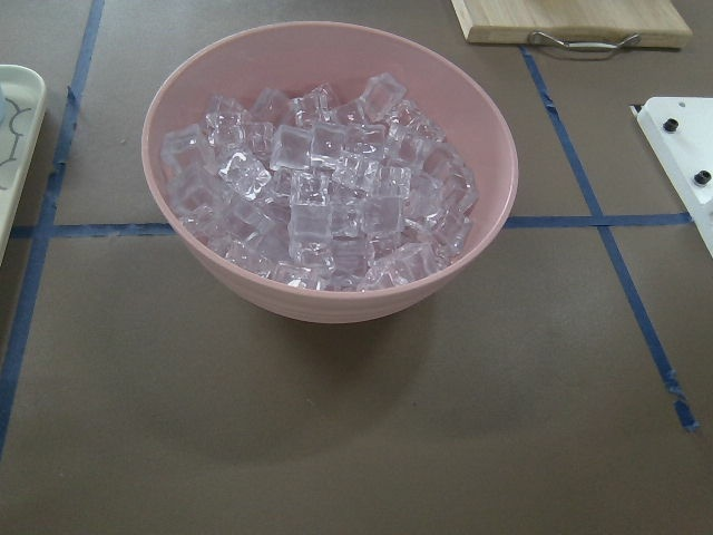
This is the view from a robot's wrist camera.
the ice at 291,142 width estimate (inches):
0.8
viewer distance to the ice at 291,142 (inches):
12.3
